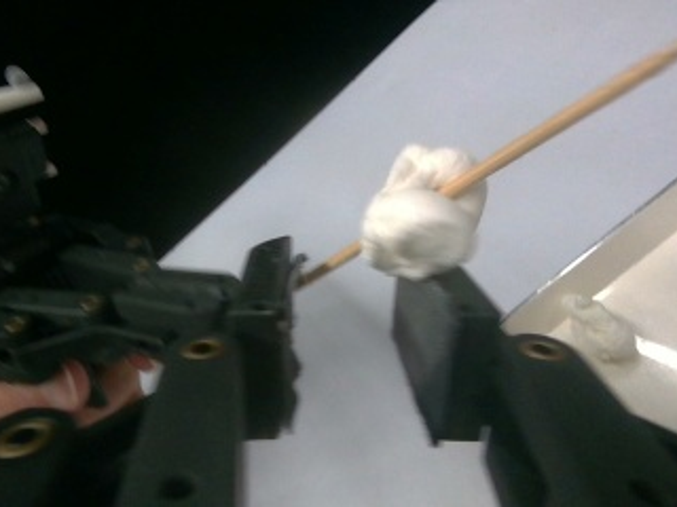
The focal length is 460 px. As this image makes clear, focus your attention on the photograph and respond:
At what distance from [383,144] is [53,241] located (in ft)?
0.868

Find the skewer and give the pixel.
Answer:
[582, 104]

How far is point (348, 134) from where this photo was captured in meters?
0.408

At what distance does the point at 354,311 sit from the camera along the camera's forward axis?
274 millimetres

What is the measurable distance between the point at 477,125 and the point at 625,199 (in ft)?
0.391

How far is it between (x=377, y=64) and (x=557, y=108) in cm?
22.0

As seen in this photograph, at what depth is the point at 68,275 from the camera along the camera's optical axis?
157 millimetres

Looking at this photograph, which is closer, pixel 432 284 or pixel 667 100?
pixel 432 284

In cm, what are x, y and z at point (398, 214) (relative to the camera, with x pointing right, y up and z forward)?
(1.0, 0.7, 8.0)

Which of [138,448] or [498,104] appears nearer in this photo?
[138,448]

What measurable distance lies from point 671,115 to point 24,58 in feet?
3.013

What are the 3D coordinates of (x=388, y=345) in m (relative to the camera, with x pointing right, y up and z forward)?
(0.026, -0.049, 0.246)

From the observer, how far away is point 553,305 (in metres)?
0.201

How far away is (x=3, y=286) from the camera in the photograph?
0.143m

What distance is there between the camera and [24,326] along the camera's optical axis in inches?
5.00

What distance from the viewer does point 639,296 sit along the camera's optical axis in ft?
0.644

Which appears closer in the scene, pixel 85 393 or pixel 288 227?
pixel 85 393

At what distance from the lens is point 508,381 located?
7.0cm
